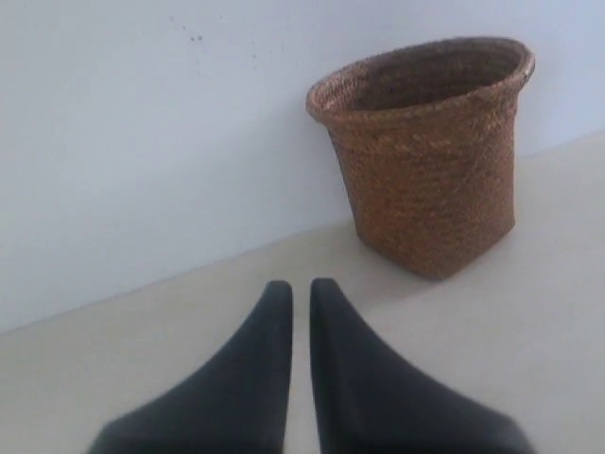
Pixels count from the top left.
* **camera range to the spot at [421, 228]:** 53.8 centimeters.
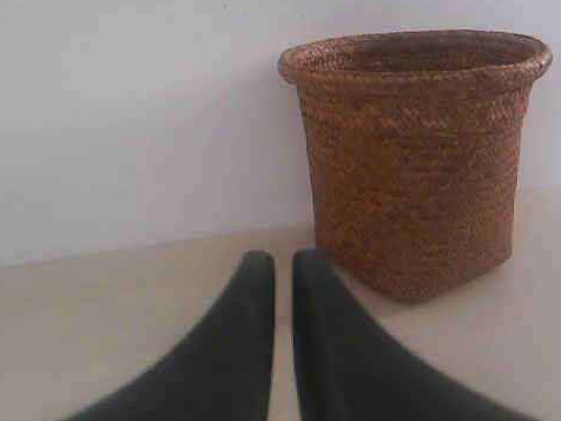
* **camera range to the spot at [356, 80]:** 46.4 centimeters.
